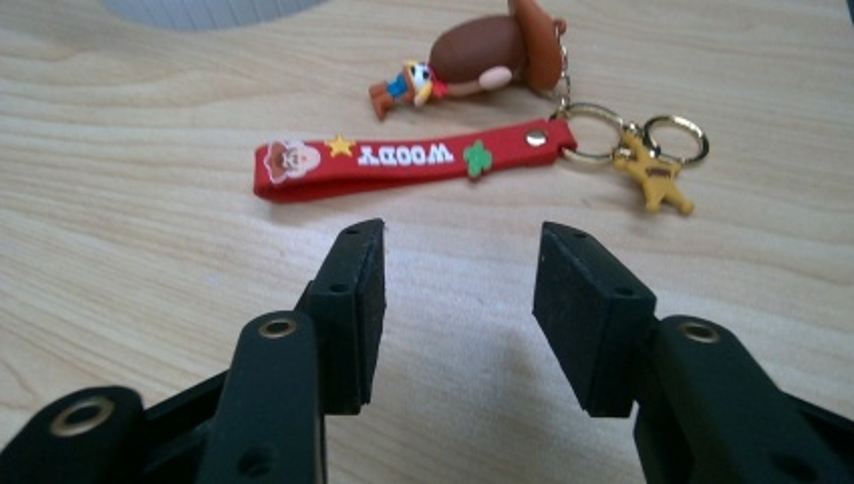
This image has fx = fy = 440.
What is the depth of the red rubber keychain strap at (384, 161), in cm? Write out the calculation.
True size ≈ 10.8 cm
Edge pixels: (257, 174), (575, 144)
Size in pixels = √((575 - 257)² + (174 - 144)²) = 319 px
Distance from the camera = focal length · true size / size in pixels = 440 · 10.8 / 319 = 14.9 cm
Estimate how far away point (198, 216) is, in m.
0.15
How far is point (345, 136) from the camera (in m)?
0.17
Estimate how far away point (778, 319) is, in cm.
12.4
